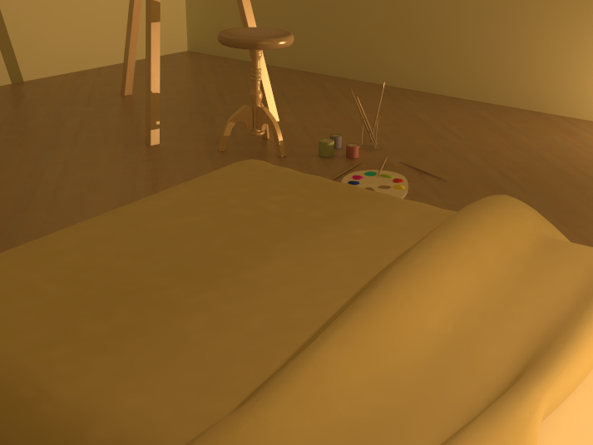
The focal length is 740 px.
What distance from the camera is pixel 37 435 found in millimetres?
1068

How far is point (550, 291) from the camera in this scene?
1423mm

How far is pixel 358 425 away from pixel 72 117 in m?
3.40

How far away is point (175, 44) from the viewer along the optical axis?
5.83 m

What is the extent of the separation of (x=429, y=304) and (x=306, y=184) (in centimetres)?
73

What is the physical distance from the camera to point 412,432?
1.03m

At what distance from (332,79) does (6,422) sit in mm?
4274

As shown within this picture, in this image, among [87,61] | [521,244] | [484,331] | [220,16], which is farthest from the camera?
[220,16]

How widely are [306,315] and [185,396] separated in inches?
11.9

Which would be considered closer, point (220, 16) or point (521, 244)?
point (521, 244)

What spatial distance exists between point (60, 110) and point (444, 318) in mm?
3402

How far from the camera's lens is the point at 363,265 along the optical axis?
4.95ft

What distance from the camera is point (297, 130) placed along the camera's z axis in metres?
3.94

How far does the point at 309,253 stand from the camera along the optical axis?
1560 millimetres

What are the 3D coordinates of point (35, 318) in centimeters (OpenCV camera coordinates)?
(-45, 17, 130)

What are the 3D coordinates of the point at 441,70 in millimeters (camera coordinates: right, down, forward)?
(929, -975, 4730)

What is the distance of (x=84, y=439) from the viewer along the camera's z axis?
1031 mm

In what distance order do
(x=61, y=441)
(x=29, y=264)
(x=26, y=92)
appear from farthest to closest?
(x=26, y=92) → (x=29, y=264) → (x=61, y=441)

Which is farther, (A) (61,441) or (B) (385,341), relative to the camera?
(B) (385,341)

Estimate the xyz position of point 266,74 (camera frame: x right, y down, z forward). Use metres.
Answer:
(-0.16, -0.79, 4.00)

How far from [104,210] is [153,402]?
1889 millimetres

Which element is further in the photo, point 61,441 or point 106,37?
point 106,37

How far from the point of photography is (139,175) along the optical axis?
323 cm
